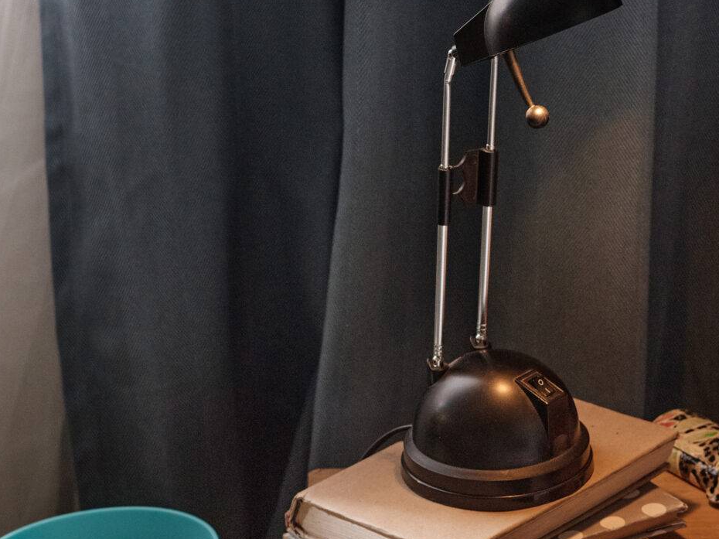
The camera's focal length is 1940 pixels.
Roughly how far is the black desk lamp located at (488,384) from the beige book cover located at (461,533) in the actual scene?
approx. 100 millimeters
